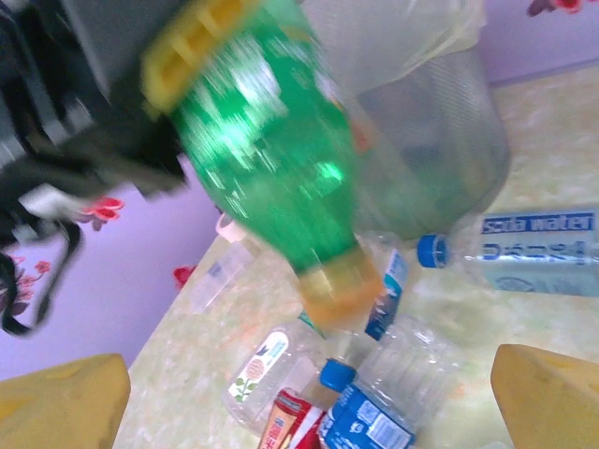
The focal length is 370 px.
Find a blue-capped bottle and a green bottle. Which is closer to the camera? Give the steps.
Blue-capped bottle: at (541, 252), depth ≈ 26.3 cm
Green bottle: at (263, 125), depth ≈ 10.8 cm
Compare the depths: 10.8 < 26.3
Closer: green bottle
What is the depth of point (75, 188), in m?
0.135
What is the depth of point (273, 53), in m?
0.107
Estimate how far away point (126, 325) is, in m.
0.711
